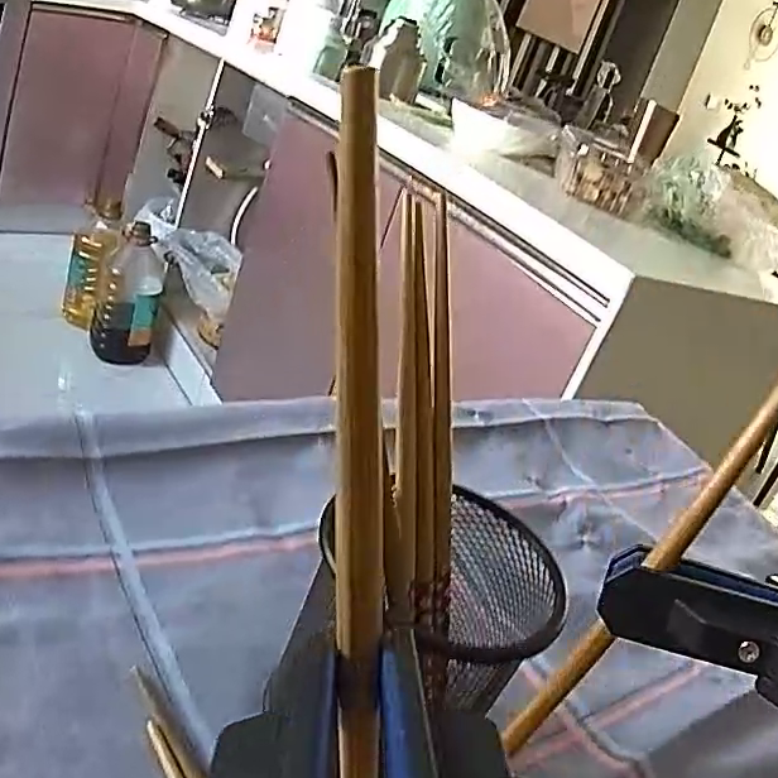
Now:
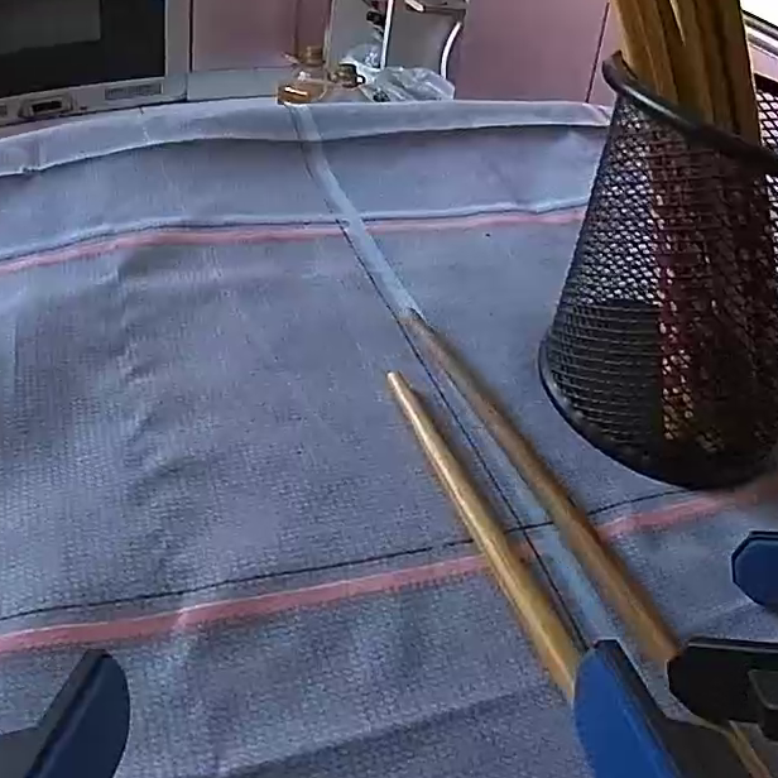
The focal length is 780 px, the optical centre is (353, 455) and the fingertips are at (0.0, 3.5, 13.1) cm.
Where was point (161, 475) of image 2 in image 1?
out of view
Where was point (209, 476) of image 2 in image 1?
out of view
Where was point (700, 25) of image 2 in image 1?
[417, 478]
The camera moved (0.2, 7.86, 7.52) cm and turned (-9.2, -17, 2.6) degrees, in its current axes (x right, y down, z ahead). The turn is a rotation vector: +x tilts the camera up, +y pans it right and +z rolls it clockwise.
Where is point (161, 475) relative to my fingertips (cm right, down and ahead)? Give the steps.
In image 1: out of view, so can't triangulate
Estimated depth ≈ 18.5 cm
Right of the camera = (x - centre x) * depth / focal length = (161 - 353) * 18.5 / 780 = -4.6 cm
Down from the camera = (y - centre y) * depth / focal length = (475 - 455) * 18.5 / 780 = 0.5 cm
Offset = (right, down, depth) - fingertips = (-4.6, 0.5, 18.5) - (0.0, 3.5, 13.1) = (-4.6, -3.0, 5.4) cm
Is that point where the fingertips would close? no
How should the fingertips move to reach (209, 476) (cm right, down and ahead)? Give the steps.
In image 1: out of view, so can't triangulate
Estimated depth ≈ 18.7 cm
Right of the camera = (x - centre x) * depth / focal length = (209 - 353) * 18.7 / 780 = -3.5 cm
Down from the camera = (y - centre y) * depth / focal length = (476 - 455) * 18.7 / 780 = 0.5 cm
Offset = (right, down, depth) - fingertips = (-3.5, 0.5, 18.7) - (0.0, 3.5, 13.1) = (-3.5, -3.0, 5.6) cm
Is that point where the fingertips would close? no
